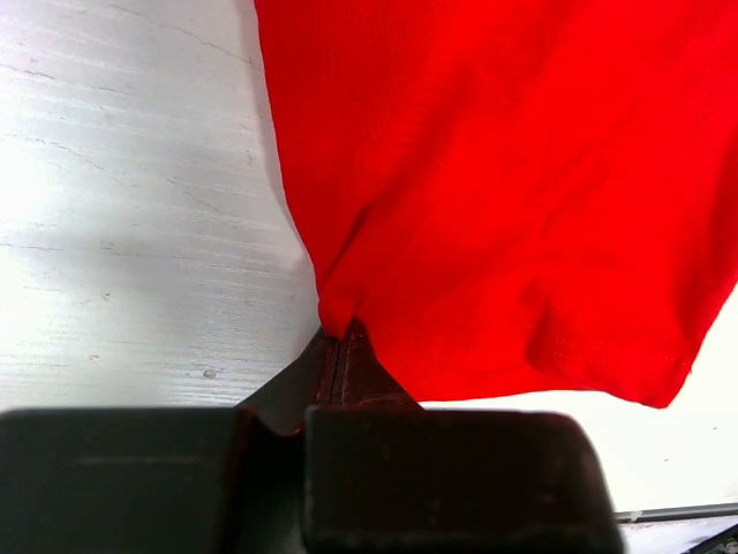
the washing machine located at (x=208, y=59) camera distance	not visible
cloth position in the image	(x=496, y=196)
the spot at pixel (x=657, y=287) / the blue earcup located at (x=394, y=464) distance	no blue earcup in this image
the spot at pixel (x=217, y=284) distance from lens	12.8 cm
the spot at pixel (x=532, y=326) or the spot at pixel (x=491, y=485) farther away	the spot at pixel (x=532, y=326)
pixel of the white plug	not in this picture
